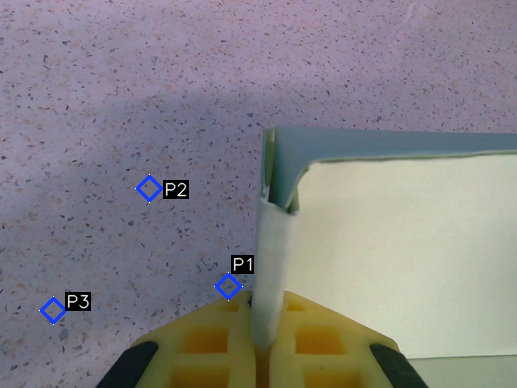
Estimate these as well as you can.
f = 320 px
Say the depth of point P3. roughly 6.1 in
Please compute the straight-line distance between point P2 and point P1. roughly 3.0 in
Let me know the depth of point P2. roughly 7.5 in
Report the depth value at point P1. roughly 7.1 in
